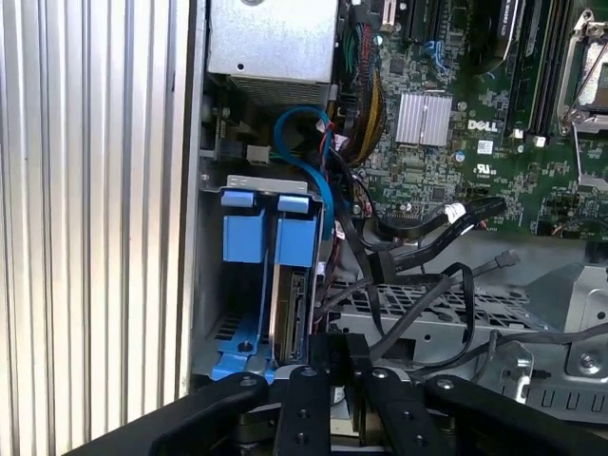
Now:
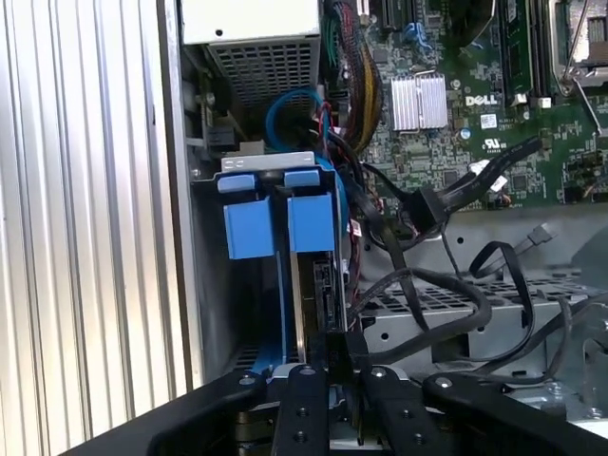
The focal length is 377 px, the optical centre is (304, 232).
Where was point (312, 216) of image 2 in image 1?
[297, 236]
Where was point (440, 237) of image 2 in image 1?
[416, 244]
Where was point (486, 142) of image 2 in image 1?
[478, 166]
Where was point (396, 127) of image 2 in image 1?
[397, 139]
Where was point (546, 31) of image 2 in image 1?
[559, 71]
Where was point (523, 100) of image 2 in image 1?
[520, 136]
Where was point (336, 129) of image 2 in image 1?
[339, 140]
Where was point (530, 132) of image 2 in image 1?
[520, 165]
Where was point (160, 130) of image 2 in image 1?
[177, 99]
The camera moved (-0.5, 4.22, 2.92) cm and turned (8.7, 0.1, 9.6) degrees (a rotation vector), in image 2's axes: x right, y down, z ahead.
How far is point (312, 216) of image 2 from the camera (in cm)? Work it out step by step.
Same point in image 1: (297, 236)
Lens distortion: small
With the camera's turn undone = (297, 236) rotated by (-8.7, -0.1, -9.6) degrees = (302, 295)
Parallax in y = 295 − 216 = 79 px
Pixels from centre = 295 − 232 = 63 px
Depth = (focal length × move down − pixels from centre × move ahead) / parallax = (377 × 4.22 − 63 × 2.92) / 79 = (1590.94 − 183.96) / 79 = 1406.98 / 79 = 17.8 cm
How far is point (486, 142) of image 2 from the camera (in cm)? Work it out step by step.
Same point in image 1: (478, 166)
Lens distortion: small
With the camera's turn undone = (478, 166) rotated by (-8.7, -0.1, -9.6) degrees = (465, 196)
Parallax in y = 196 − 142 = 54 px
Pixels from centre = 196 − 232 = -36 px
Depth = (focal length × move down − pixels from centre × move ahead) / parallax = (377 × 4.22 − (-36) × 2.92) / 54 = (1590.94 − (-105.12)) / 54 = 1696.06 / 54 = 31.4 cm
